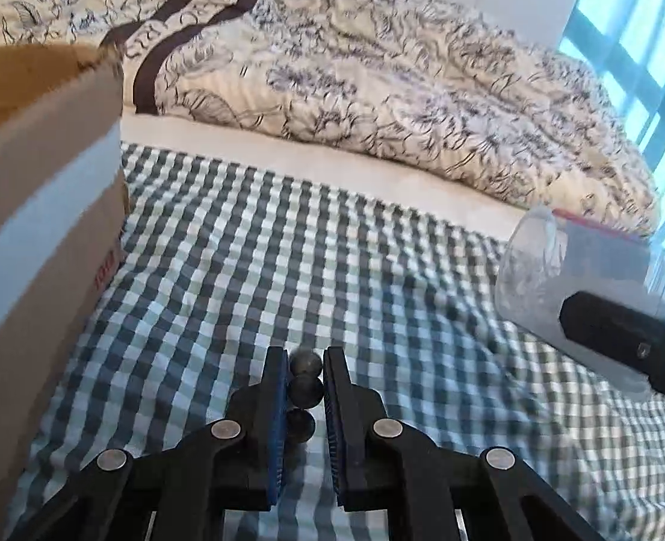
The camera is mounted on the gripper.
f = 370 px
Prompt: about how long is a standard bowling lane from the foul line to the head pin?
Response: it's about 18.3 metres, or 60 feet.

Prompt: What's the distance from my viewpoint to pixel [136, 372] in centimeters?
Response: Approximately 18.1 cm.

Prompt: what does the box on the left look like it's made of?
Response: brown cardboard

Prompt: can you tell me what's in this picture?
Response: a gripper is reaching over a checked cloth with a few small dark round things between its fingers, with a box on the left, a see-through container on the right and floral-patterned bedding behind.

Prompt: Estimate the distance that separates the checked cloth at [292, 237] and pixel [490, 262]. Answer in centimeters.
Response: Approximately 19.2 cm.

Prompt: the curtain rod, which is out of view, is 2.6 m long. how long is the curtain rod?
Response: the curtain rod is 2.6 m long.

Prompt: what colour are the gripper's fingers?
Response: the gripper's fingers are black.

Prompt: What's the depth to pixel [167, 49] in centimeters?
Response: Approximately 41.3 cm.

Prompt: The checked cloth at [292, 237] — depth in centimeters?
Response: Approximately 30.7 cm.

